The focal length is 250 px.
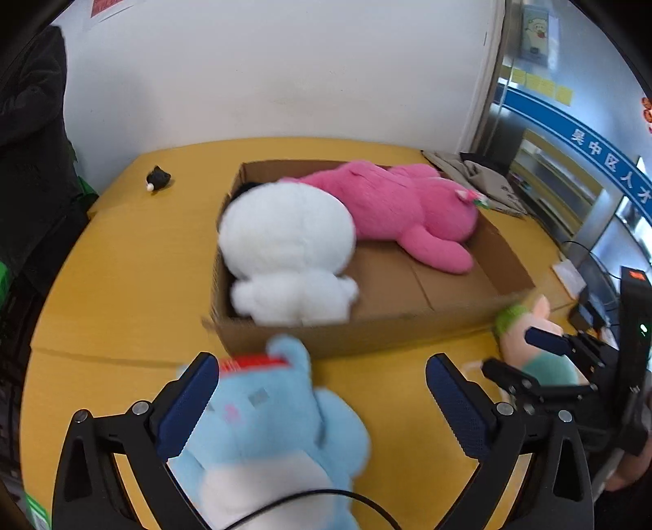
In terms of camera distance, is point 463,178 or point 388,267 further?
point 463,178

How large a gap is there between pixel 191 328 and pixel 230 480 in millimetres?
209

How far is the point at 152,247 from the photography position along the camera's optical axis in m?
0.371

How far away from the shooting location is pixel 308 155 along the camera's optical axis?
2.211 feet

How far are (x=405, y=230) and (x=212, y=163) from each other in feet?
1.818

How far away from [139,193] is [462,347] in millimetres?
767

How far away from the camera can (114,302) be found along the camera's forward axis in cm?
28.9

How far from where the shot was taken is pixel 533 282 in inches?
11.63

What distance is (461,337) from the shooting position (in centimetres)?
31.6

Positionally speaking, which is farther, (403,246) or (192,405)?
(403,246)

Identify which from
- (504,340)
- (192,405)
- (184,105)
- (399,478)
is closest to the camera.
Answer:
(192,405)

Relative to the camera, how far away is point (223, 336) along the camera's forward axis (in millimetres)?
208

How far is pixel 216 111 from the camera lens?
66.0cm

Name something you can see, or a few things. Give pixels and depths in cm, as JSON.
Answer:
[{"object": "small black toy", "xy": [158, 177], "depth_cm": 47.7}, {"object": "white plush", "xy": [285, 253], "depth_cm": 23.8}, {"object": "pink plush", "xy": [408, 208], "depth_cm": 36.4}, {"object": "cardboard box", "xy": [367, 330], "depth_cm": 23.7}, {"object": "light blue plush", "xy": [269, 424], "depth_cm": 15.1}]

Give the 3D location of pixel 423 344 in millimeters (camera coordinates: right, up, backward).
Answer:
(133, -84, -303)

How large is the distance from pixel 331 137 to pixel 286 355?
85.0 cm

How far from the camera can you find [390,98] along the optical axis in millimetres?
715

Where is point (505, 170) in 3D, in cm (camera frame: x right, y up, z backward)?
(79.2, 47.5, -78.6)
